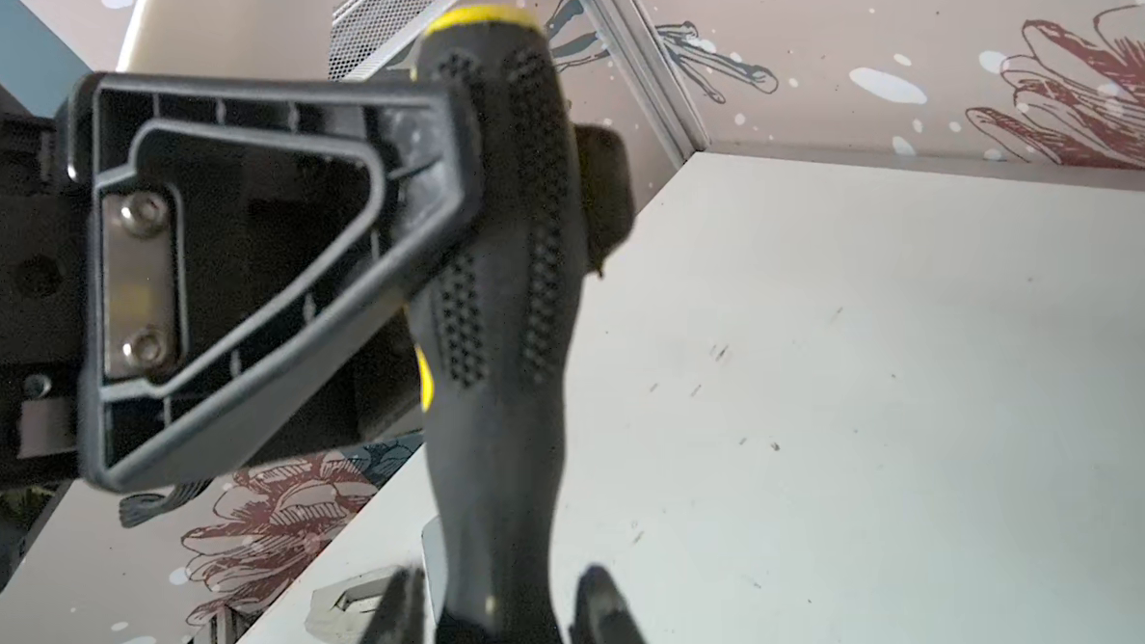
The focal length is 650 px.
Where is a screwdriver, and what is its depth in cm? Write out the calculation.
Pixel: (492, 314)
Edge pixels: (419, 361), (565, 367)
Size in the image = √((565 − 419)² + (367 − 361)²) = 146 px
Physical size ≈ 1.8 cm
Depth = focal length × physical size / size in the image = 650 × 1.8 / 146 = 8.0 cm
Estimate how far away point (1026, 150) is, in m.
0.502
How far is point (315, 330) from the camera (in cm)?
8.4
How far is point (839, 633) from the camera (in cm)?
33.5
